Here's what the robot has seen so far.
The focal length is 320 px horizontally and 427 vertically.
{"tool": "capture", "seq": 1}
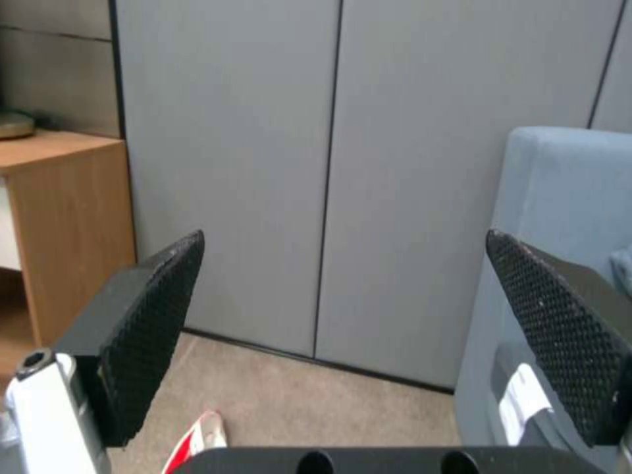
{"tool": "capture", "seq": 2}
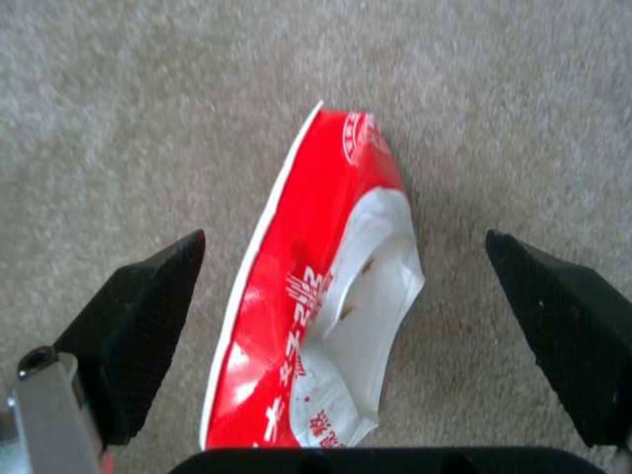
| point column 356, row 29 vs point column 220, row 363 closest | point column 220, row 363 |
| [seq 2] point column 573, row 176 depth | 7 inches |
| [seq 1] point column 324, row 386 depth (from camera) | 37 inches |
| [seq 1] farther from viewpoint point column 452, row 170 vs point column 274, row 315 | point column 274, row 315 |
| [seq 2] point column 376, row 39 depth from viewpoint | 8 inches |
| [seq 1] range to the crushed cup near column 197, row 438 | 27 inches |
